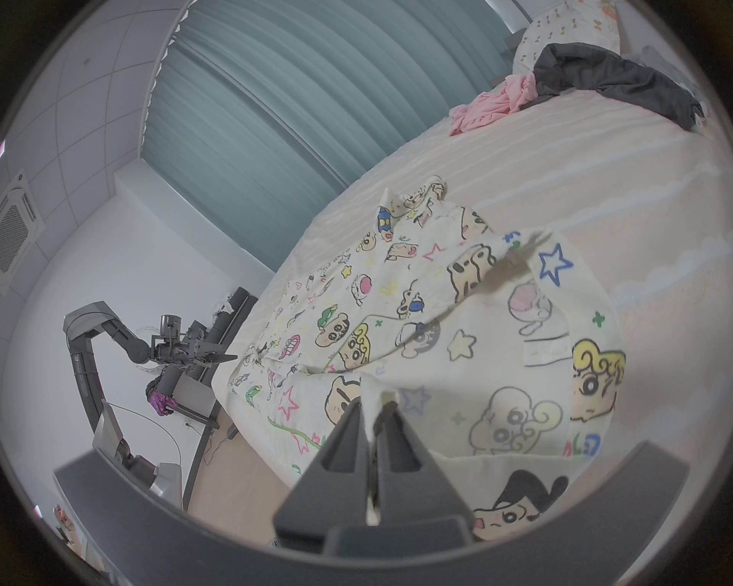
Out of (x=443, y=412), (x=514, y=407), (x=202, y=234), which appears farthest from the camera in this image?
(x=202, y=234)

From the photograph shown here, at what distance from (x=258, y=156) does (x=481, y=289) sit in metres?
1.993

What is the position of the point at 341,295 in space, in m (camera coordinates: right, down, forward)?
(-0.040, 0.004, 0.318)

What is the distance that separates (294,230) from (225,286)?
1115 millimetres

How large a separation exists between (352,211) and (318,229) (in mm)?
366

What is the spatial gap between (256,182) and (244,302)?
4.463 feet

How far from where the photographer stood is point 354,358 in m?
0.186

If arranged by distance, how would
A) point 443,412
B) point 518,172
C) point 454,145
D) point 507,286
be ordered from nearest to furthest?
1. point 443,412
2. point 507,286
3. point 518,172
4. point 454,145

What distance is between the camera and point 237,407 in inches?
13.13

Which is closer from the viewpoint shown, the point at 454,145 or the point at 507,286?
the point at 507,286

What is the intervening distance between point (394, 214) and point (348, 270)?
0.123m

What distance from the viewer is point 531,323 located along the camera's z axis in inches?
3.78

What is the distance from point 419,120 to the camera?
1.041 m

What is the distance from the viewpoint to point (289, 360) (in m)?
0.284

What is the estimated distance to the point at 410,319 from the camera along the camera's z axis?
170mm

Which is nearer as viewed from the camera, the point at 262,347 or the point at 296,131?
the point at 262,347

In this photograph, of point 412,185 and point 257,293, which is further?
point 257,293

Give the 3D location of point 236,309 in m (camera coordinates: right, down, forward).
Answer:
(-1.524, 0.189, 2.055)

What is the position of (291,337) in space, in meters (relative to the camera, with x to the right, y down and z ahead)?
(-0.134, 0.080, 0.335)

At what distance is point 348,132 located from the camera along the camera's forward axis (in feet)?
3.891

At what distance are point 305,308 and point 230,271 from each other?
7.632ft

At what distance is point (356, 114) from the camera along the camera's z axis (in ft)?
3.528

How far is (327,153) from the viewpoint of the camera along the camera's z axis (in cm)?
132.6
